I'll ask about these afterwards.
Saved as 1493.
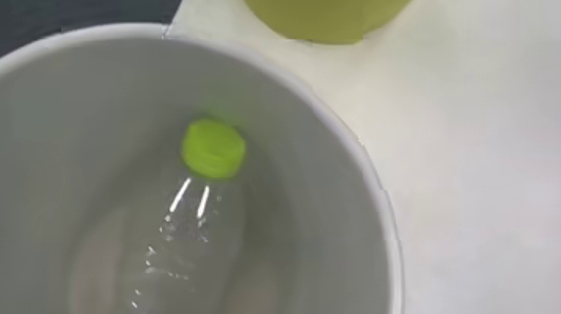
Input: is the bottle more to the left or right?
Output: left
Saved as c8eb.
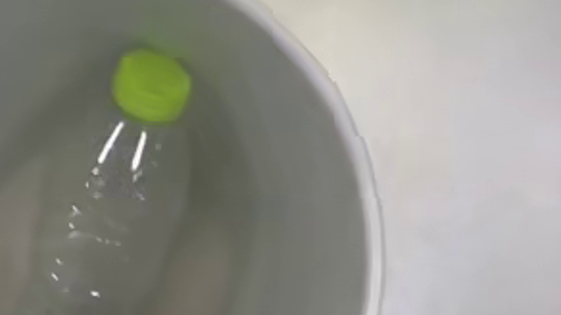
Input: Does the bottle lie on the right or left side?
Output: left
